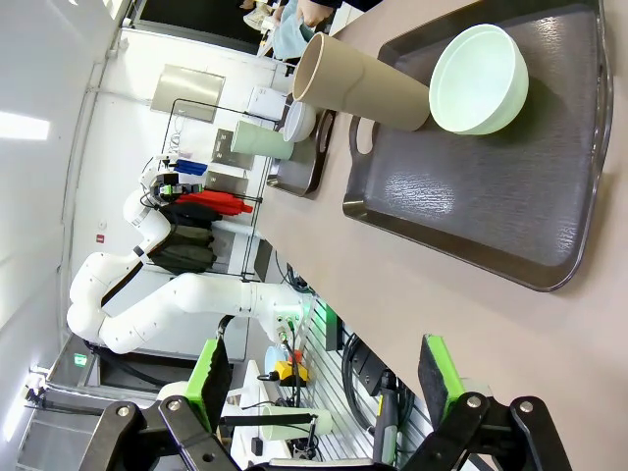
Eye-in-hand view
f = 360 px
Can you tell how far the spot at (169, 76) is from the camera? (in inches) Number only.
147
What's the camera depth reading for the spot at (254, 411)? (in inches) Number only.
43
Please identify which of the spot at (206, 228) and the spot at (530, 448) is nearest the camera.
spot at (530, 448)
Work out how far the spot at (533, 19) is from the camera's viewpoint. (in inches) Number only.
10
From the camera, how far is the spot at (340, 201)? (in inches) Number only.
24
